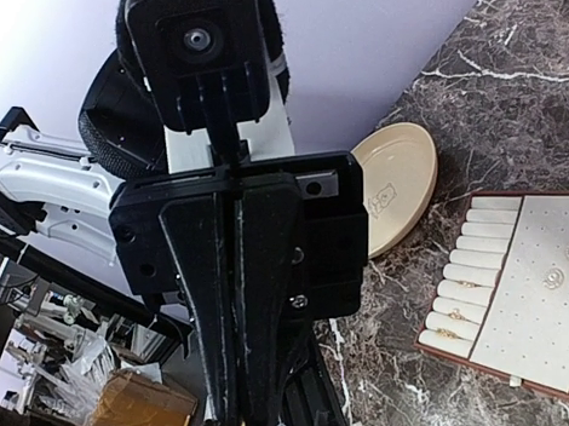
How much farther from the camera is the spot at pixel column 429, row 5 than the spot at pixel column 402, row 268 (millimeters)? Around 167 millimetres.
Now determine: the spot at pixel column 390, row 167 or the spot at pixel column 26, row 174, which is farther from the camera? The spot at pixel column 390, row 167.
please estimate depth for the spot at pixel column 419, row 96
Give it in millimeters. Around 566 millimetres.
